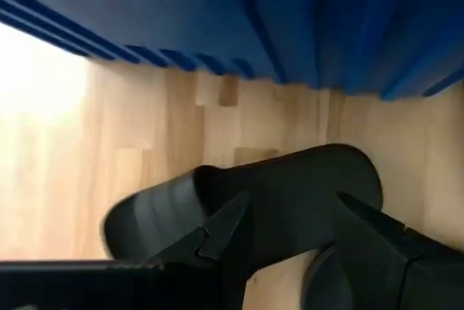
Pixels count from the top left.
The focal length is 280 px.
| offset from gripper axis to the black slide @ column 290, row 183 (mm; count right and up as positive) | [5, -49] |
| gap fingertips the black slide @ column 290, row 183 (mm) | 133 |
